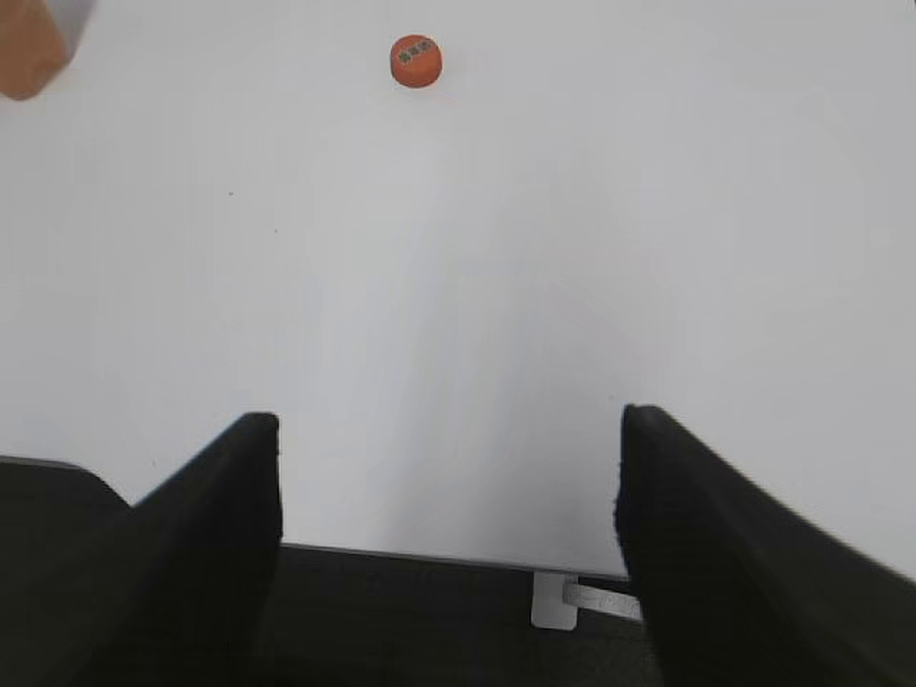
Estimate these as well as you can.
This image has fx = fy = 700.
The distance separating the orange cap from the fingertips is 327 millimeters.
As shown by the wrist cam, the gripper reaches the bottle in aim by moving up.
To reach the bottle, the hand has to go left.
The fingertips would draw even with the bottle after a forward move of 303 millimeters.
